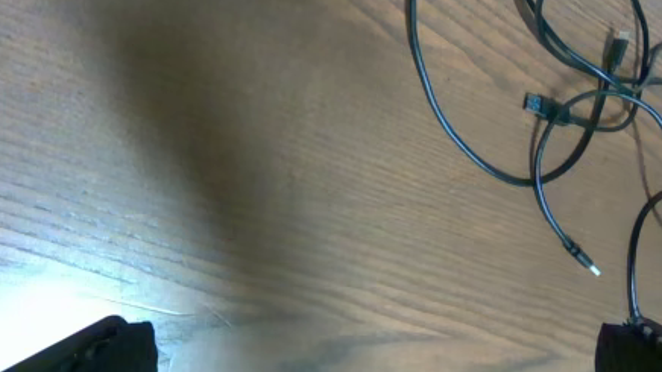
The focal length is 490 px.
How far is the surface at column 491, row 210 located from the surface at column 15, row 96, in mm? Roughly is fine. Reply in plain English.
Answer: My estimate is 287 millimetres.
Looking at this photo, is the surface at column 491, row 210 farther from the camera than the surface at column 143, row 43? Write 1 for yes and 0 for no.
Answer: 1
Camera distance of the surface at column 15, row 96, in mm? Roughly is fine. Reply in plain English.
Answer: Depth: 246 millimetres.
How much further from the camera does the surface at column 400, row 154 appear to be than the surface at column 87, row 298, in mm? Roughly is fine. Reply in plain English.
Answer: Roughly 59 millimetres farther from the camera.
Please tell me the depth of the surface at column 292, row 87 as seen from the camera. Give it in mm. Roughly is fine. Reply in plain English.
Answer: Around 292 millimetres.
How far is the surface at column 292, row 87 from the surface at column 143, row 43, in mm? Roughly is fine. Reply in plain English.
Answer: It comes to 81 millimetres.
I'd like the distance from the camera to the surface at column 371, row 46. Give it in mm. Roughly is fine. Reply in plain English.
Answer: It's 309 millimetres away.
